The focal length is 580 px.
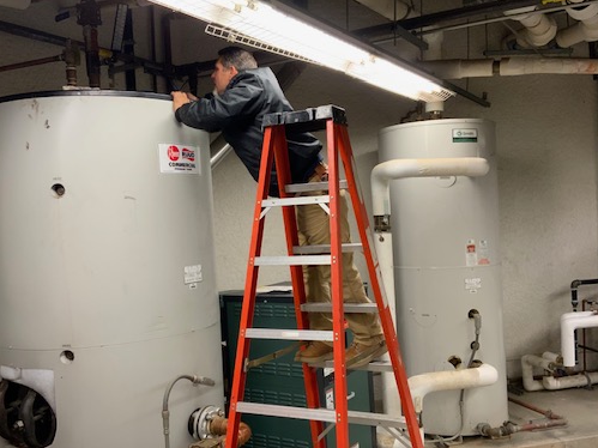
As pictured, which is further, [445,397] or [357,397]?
[445,397]

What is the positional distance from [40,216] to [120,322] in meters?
0.48

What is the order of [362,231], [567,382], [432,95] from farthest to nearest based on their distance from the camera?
[567,382] → [432,95] → [362,231]

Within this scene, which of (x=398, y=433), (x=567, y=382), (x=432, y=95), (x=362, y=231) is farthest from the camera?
(x=567, y=382)

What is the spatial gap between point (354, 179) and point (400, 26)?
1566mm

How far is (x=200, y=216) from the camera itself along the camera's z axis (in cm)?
236

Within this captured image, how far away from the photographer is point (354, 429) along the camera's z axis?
2930mm

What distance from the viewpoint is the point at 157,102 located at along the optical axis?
2.22 m

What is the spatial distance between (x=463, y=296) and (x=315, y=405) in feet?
5.25

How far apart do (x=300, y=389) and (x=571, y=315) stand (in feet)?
7.43

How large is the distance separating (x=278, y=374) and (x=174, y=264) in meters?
0.93

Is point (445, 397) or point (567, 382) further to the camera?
point (567, 382)

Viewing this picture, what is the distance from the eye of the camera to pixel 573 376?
445cm

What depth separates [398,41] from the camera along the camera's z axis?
4.24 meters

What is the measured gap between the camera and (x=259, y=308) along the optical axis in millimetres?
2919

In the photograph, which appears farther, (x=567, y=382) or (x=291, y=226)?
(x=567, y=382)

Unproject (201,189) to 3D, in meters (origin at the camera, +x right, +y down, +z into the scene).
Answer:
(-0.40, -0.14, 2.38)

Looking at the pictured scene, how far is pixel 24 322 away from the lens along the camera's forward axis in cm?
210

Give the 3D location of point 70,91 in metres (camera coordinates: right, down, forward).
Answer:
(-0.83, -0.48, 2.07)

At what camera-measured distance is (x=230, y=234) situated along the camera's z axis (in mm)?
4136

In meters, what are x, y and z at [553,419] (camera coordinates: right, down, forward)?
(1.64, 1.27, 3.79)

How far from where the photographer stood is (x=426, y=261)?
142 inches

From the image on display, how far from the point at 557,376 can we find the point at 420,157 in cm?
216
